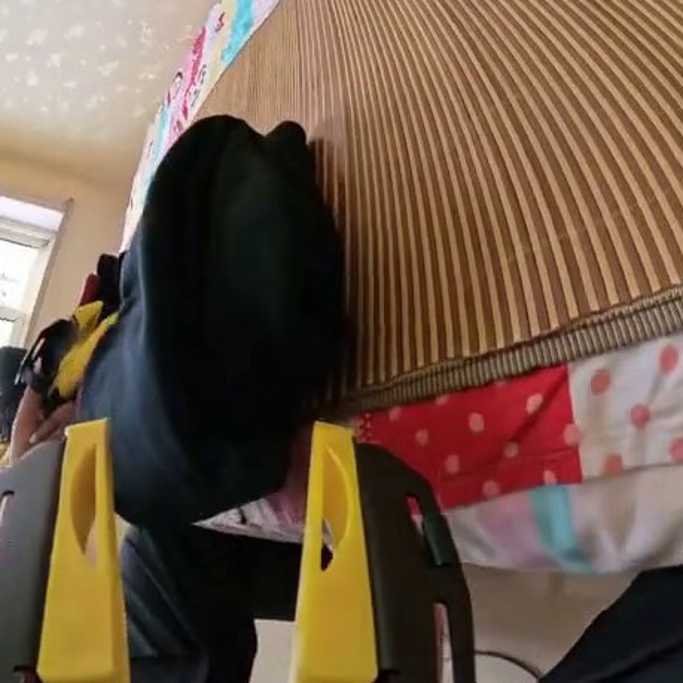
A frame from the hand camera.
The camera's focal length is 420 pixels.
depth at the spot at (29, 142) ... 1.58 m
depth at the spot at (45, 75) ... 1.32 m
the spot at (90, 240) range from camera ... 1.75 m
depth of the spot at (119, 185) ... 1.93 m
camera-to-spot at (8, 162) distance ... 1.57 m
